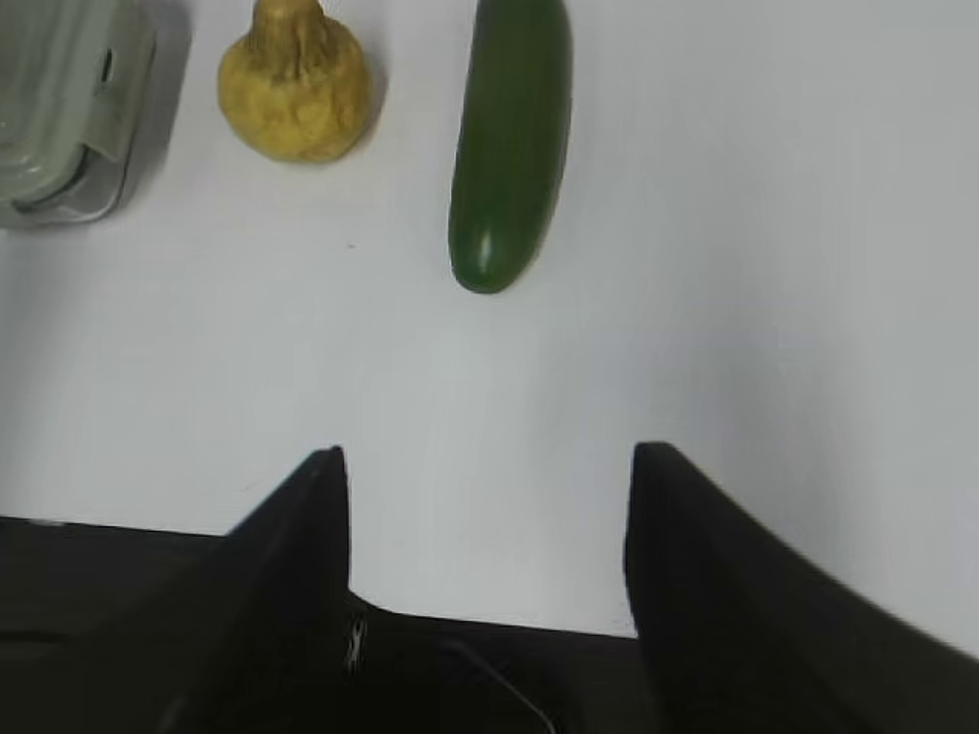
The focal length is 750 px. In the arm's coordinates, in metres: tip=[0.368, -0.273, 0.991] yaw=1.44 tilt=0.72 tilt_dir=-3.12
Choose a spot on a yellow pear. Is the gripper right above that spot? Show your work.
Yellow pear: pixel (294, 83)
Where the gripper would land: (538, 533)
Gap right in the image ≈ -0.102 m
Gap up in the image ≈ 0.195 m
Image right, in the arm's axes = (cos(yaw), sin(yaw)) = (cos(1.44), sin(1.44)) = (0.130, 0.991)
Image up, in the arm's axes = (-sin(yaw), cos(yaw)) = (-0.991, 0.130)
Move = gap right × image right + gap up × image up = -0.102 × (0.130, 0.991) + 0.195 × (-0.991, 0.130) = (-0.207, -0.076) m
Goal = tip + move = (0.368, -0.273) + (-0.207, -0.076) = (0.161, -0.349) m
Length of the move = √((-0.207)² + (-0.076)²) = 0.221 m
Lined up (within 0.02 m)? 0.221 ≥ 0.02, so no
